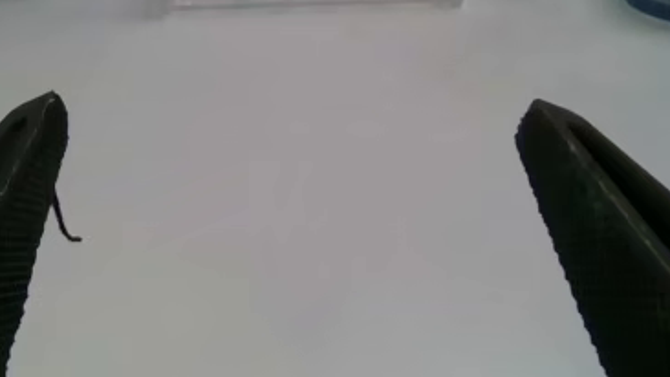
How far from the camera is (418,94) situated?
1.264 ft

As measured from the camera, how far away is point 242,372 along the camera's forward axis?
0.24m

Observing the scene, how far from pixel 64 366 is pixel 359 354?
12.1cm

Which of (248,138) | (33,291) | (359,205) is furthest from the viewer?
(248,138)

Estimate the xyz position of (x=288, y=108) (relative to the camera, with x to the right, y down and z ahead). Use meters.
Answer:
(-0.029, -0.050, 0.366)

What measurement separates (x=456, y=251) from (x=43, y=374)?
0.630 ft

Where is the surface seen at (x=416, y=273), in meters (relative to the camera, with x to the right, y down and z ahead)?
(0.036, 0.038, 0.286)

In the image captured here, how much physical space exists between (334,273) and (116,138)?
0.505 ft

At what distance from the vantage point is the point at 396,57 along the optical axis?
1.358 feet

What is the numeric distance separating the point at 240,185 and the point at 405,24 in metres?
0.21

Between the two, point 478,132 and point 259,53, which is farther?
point 259,53

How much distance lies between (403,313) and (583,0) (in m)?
0.34

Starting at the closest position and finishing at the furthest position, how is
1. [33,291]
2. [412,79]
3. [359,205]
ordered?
[33,291], [359,205], [412,79]

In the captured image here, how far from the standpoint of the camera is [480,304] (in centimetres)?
27.7

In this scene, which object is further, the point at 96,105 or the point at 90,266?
the point at 96,105

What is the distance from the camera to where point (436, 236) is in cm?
30.3

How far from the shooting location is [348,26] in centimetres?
44.1

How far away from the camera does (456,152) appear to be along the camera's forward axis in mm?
348

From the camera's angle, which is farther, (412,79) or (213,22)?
(213,22)

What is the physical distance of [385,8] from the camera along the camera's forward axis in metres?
0.46

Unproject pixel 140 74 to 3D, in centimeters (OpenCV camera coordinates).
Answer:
(-13.1, -7.7, 38.1)

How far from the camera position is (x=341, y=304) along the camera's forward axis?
0.27 m

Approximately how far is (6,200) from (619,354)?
9.5 centimetres
